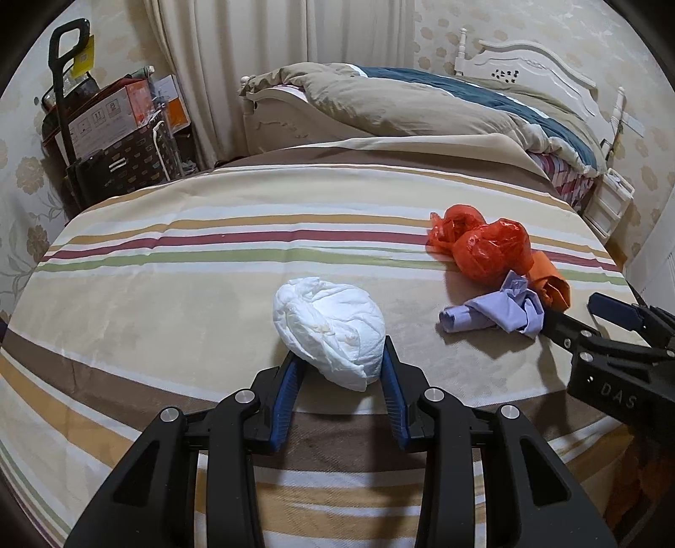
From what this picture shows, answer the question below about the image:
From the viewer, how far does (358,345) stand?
9.9 centimetres

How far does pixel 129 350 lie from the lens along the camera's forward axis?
120mm

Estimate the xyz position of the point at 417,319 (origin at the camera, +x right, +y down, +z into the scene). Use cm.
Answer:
(4.4, 2.0, 13.9)

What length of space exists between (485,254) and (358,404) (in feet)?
0.343

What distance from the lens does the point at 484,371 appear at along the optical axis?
11.7cm

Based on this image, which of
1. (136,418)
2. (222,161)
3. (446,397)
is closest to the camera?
(446,397)

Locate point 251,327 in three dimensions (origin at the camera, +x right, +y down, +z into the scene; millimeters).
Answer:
(-48, 24, 136)

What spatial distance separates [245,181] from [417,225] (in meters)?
0.171

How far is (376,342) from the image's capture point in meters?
0.101

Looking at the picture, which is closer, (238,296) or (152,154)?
(238,296)

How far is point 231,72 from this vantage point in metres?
1.119

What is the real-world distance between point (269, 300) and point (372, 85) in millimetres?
540

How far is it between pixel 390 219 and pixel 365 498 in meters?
0.184

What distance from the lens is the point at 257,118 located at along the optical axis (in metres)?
1.128

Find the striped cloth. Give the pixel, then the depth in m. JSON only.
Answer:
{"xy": [211, 295], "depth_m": 0.149}

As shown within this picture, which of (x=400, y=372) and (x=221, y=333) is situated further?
(x=221, y=333)

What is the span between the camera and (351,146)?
273 mm

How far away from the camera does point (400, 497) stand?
8.1cm
